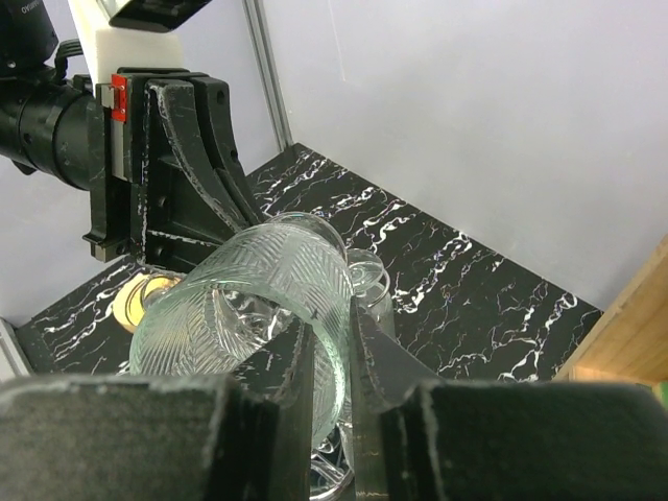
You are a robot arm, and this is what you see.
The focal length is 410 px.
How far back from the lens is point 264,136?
Seen from the camera, point 264,136 lies at a depth of 103.5 centimeters.
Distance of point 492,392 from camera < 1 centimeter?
Nope
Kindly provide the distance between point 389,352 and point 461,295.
From point 389,352 to point 461,295 it is 67.2 centimeters.
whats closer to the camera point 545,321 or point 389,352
Comparing point 545,321 and point 389,352, the smaller distance from the camera belongs to point 389,352.
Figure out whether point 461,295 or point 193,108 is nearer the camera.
For point 193,108 versus point 461,295, closer to the camera is point 193,108.
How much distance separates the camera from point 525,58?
Seen from the camera, point 525,58 lies at a depth of 51.8 centimeters.
